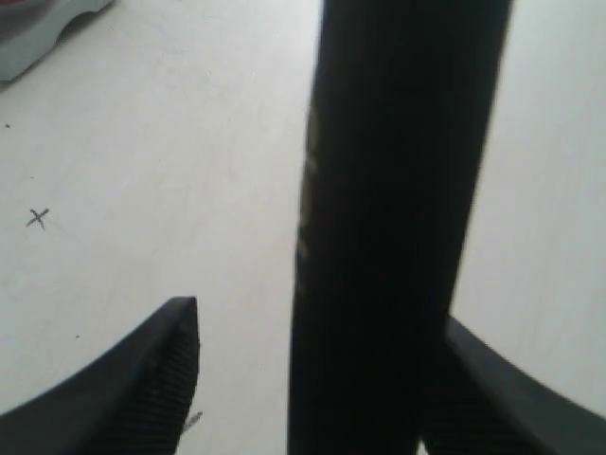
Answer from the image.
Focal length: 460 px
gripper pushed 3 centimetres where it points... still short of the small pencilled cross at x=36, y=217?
yep
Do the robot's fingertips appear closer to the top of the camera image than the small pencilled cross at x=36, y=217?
nope
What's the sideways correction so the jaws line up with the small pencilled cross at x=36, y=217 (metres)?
left by 0.11
